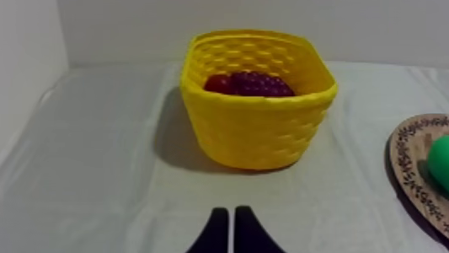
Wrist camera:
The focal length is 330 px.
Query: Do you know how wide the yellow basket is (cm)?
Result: 17.5
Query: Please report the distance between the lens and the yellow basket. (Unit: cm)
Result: 37.8
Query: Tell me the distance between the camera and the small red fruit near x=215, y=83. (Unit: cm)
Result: 53.6
